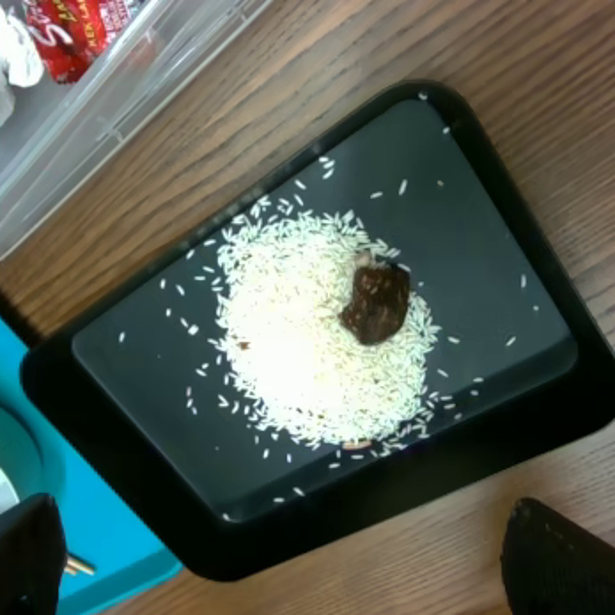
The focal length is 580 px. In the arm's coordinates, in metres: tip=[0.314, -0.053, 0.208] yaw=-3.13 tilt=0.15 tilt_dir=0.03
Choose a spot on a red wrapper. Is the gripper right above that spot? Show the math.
Red wrapper: pixel (75, 25)
Going straight down, the gripper lands at: (346, 210)
Gap right in the picture ≈ -0.122 m
Gap up in the picture ≈ 0.082 m
Picture right, in the arm's axes = (cos(yaw), sin(yaw)) = (cos(-3.13), sin(-3.13)) = (-1.000, -0.012)
Picture up, in the arm's axes = (-sin(yaw), cos(yaw)) = (0.012, -1.000)
Move = gap right * picture right + gap up * picture up = -0.122 * (-1.000, -0.012) + 0.082 * (0.012, -1.000) = (0.123, -0.081) m
Target = tip + move = (0.314, -0.053) + (0.123, -0.081) = (0.437, -0.134) m
Length of the move = sqrt(0.123^2 + (-0.081)^2) = 0.147 m
Lined up (within 0.02 m)? 0.147 >= 0.02, so no
